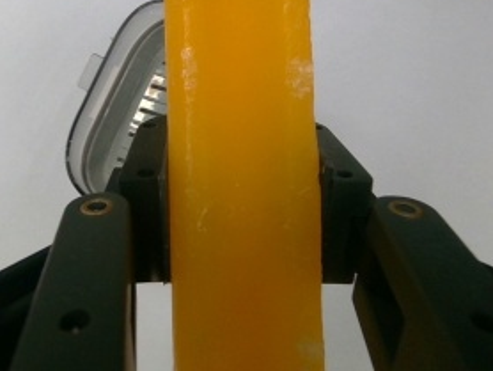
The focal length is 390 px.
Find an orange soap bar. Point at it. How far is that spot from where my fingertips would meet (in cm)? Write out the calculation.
Where the fingertips would meet: pixel (221, 141), depth ≈ 10.8 cm
Orange soap bar: pixel (242, 135), depth ≈ 8.2 cm
Forward = object depth − fingertip depth = 8.2 − 10.8 = -2.6 cm
Right of the fingertips ≈ 0.3 cm
Down from the fingertips ≈ 0.0 cm
Distance = √(forward² + right² + down²) = √((-2.6)² + 0.3² + 0.0²) = 2.6 cm
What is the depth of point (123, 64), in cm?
22.9
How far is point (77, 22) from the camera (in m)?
0.28
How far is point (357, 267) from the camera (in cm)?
8.5
